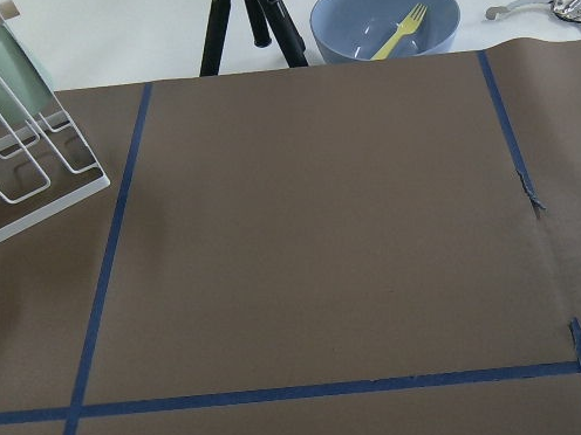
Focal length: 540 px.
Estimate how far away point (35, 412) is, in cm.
42.8
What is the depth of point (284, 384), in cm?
43.0
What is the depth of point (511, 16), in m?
0.850
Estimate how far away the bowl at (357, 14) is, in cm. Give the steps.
Real size ≈ 19.6 cm
Opposite edges: (310, 23), (458, 9)
Apparent size = √((458 - 310)² + (23 - 9)²) = 149 px
Depth = focal length × real size / apparent size = 540 × 19.6 / 149 = 71.0 cm
